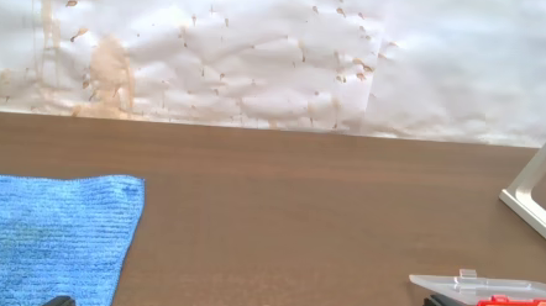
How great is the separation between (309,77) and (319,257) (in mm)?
313

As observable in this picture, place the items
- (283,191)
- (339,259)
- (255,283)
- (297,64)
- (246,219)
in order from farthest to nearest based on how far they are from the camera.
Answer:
(297,64), (283,191), (246,219), (339,259), (255,283)

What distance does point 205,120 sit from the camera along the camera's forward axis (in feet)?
2.010

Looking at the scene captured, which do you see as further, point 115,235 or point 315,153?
point 315,153

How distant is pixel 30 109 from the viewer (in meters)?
0.563

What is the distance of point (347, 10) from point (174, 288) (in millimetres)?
445

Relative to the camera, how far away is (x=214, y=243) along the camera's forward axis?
1.224ft

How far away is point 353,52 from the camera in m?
0.605

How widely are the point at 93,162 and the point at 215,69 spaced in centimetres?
22.0

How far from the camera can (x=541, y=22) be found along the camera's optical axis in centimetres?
63.6

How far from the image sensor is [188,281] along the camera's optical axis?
1.064 feet

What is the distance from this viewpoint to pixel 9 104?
0.556 metres

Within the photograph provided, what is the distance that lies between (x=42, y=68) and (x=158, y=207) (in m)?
0.305

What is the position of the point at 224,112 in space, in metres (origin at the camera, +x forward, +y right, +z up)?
(0.612, -0.075, 0.061)

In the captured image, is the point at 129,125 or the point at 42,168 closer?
the point at 42,168

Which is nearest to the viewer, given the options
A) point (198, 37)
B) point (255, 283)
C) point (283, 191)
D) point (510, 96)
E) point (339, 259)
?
point (255, 283)

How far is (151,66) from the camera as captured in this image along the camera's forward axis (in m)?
0.567

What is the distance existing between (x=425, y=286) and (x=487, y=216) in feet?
0.588

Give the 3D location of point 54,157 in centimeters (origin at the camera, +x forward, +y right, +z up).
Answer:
(46.1, -26.3, -0.5)

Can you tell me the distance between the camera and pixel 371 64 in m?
0.618

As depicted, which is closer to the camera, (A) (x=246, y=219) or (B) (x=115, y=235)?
(B) (x=115, y=235)

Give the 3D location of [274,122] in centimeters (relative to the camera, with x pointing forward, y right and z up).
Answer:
(63.2, 0.2, 4.7)

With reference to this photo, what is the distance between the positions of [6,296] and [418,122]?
0.607 meters
